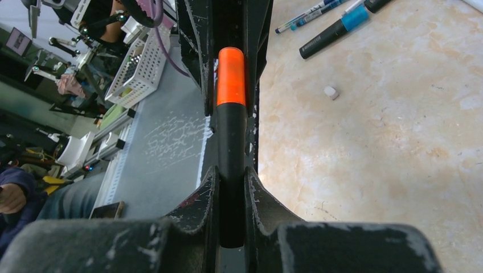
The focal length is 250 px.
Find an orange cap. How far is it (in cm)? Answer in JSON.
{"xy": [230, 56], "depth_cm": 13.8}
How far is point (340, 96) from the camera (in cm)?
32.2
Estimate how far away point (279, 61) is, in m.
0.441
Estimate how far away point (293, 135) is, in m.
0.346
